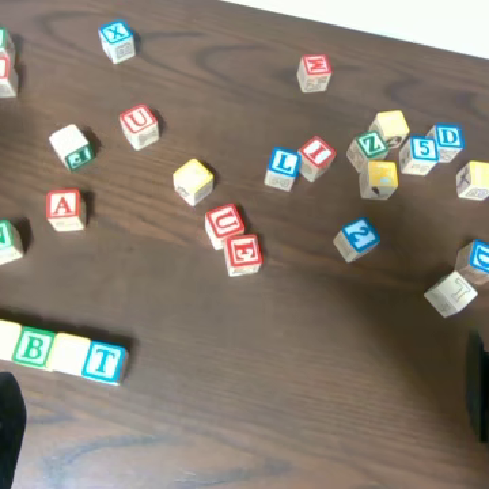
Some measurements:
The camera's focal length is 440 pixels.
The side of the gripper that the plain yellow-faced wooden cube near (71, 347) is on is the left.
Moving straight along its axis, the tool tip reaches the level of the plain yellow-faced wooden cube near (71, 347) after 9 in.
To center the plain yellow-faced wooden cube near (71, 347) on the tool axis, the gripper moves 6 in left and 7 in down.
